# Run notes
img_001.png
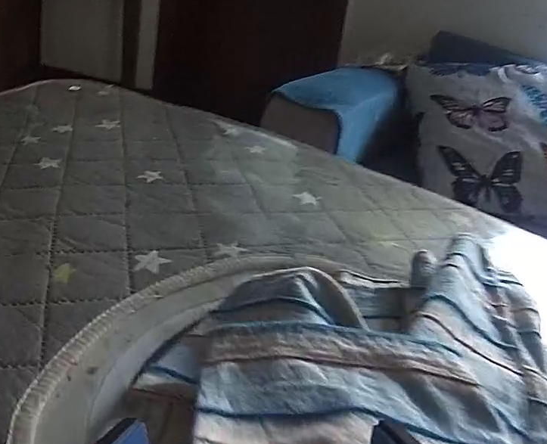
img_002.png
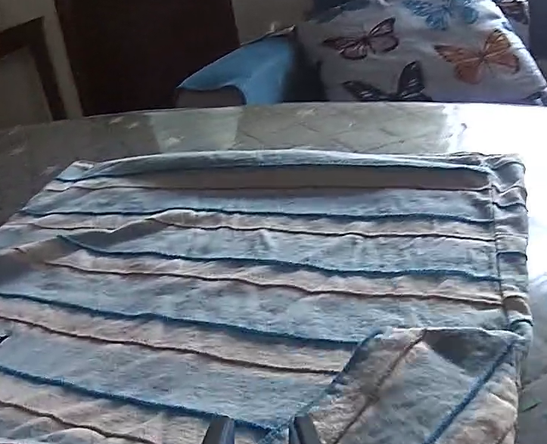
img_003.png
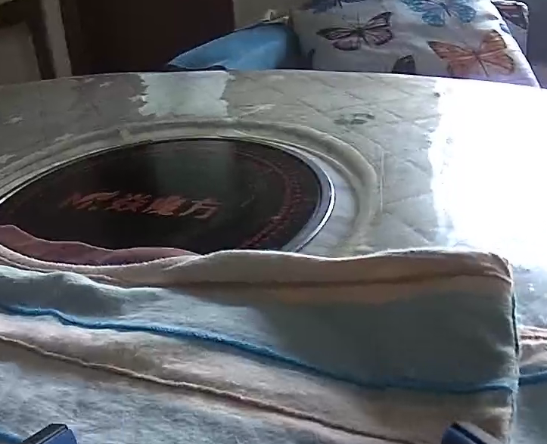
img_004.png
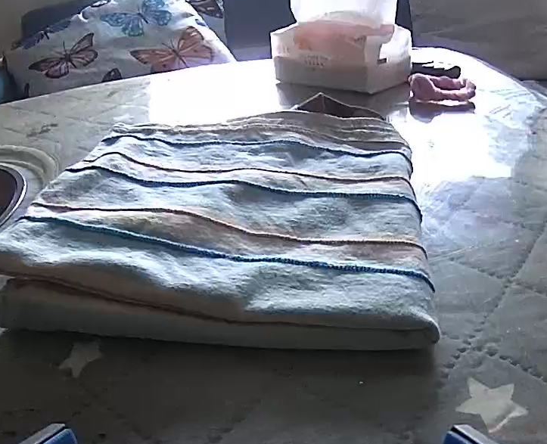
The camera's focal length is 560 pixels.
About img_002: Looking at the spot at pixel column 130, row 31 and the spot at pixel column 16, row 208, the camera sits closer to the spot at pixel column 16, row 208.
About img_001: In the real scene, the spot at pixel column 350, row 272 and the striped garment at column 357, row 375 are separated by 15.7 centimetres, point to point.
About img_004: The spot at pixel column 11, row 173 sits 43.8 centimetres from the camera.
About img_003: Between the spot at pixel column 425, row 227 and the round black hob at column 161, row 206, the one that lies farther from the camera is the round black hob at column 161, row 206.
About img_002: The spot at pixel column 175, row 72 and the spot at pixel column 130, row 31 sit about 31.6 centimetres from each other.
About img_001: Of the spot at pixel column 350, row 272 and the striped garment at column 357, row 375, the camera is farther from the spot at pixel column 350, row 272.
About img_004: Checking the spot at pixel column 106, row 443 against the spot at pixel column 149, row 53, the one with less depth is the spot at pixel column 106, row 443.
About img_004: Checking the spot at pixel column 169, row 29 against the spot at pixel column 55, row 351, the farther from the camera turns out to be the spot at pixel column 169, row 29.
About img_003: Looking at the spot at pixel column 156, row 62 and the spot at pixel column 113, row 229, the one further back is the spot at pixel column 156, row 62.
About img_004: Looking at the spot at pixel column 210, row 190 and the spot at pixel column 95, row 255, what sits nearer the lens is the spot at pixel column 95, row 255.
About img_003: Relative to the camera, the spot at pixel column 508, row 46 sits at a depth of 143.7 centimetres.
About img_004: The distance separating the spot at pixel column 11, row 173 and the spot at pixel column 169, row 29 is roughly 131.8 centimetres.
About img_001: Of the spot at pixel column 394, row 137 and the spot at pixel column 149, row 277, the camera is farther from the spot at pixel column 394, row 137.
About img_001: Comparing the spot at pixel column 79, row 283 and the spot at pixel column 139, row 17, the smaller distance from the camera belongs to the spot at pixel column 79, row 283.
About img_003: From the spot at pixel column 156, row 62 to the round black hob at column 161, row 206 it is 232.1 centimetres.
